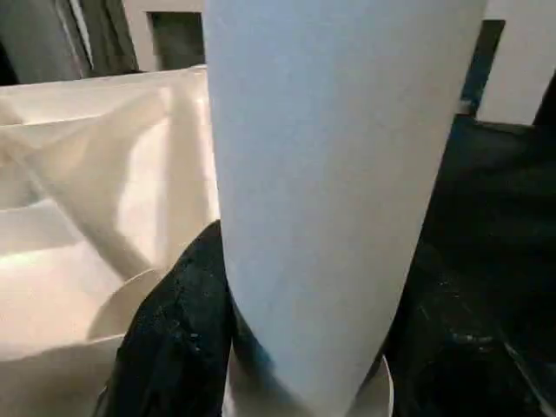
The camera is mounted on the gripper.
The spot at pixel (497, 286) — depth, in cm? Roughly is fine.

Approx. 21 cm.

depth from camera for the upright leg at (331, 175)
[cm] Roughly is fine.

Approx. 5 cm.

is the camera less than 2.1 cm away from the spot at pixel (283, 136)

No.

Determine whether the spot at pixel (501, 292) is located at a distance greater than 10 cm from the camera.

Yes.

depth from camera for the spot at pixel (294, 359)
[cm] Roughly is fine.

Approx. 7 cm.

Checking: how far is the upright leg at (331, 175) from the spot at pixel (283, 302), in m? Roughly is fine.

Approx. 0.03 m.

